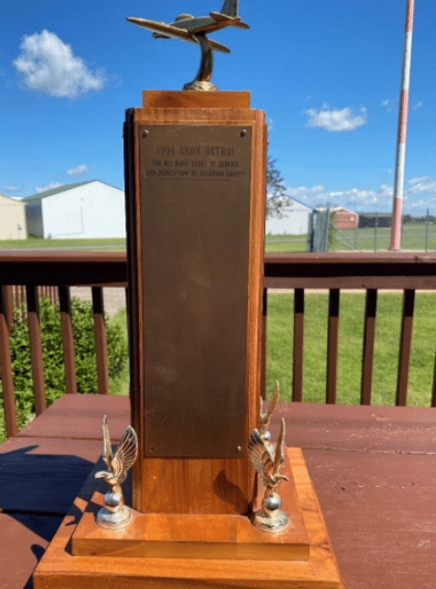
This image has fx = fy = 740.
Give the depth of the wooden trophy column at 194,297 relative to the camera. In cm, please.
Close to 73.9 centimeters.

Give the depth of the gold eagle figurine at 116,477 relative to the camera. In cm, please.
Close to 75.2 centimeters.

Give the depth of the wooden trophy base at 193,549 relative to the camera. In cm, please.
Close to 73.5 centimeters.

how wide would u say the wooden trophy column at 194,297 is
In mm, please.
Around 131 millimeters across.

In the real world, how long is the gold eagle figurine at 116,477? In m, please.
0.106 meters end to end.

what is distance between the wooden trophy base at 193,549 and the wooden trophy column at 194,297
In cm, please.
Around 25.1 centimeters, point to point.

